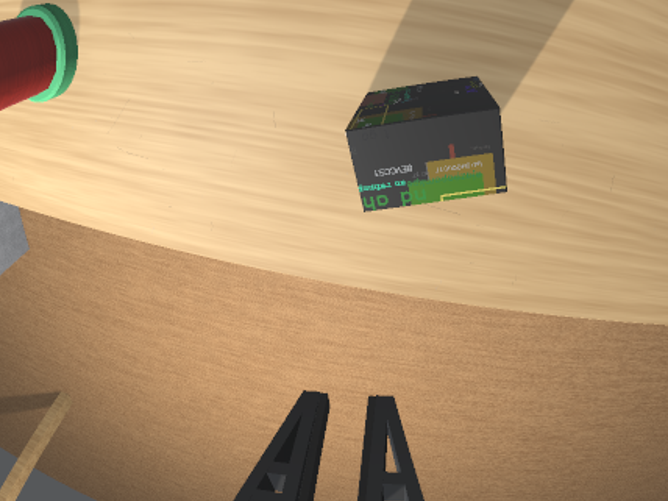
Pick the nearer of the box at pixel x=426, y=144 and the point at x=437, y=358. the box at pixel x=426, y=144
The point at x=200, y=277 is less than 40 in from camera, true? no
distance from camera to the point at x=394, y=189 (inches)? 9.0 in
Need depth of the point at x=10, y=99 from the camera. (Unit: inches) 10.8 in
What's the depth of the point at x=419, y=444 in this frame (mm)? 1971 mm
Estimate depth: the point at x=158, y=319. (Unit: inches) 70.7 in
